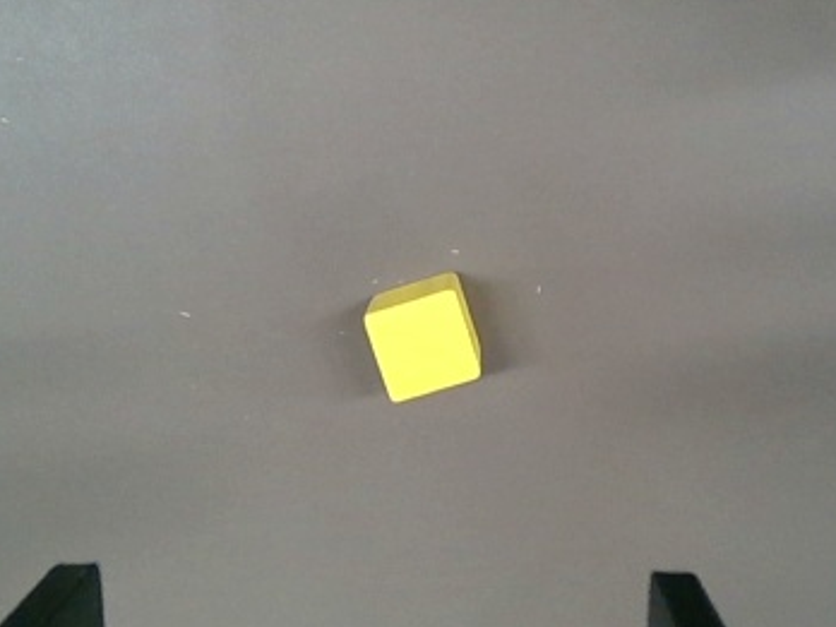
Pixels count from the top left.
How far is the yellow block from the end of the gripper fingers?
0.310 m
